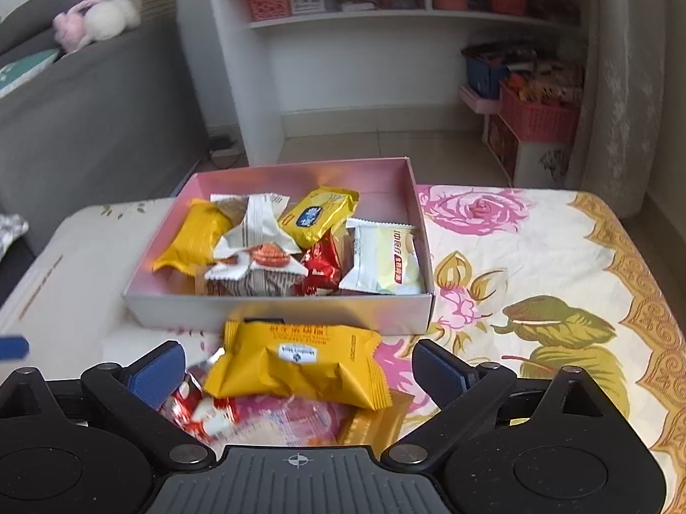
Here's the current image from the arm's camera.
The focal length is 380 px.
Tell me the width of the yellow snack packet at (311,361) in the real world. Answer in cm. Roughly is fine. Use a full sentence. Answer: A grasp on the yellow snack packet at (311,361) requires a jaw opening of about 5 centimeters.
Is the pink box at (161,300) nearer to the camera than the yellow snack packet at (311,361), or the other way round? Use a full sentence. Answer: When the yellow snack packet at (311,361) and the pink box at (161,300) are compared by distance to the camera, the closer is the yellow snack packet.
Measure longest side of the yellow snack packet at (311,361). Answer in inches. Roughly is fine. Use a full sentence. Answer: The longest side of the yellow snack packet at (311,361) is approximately 4 inches.
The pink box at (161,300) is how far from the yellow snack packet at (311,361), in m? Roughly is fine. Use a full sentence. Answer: A straight line from the yellow snack packet at (311,361) to the pink box at (161,300) would be 0.14 meters long.
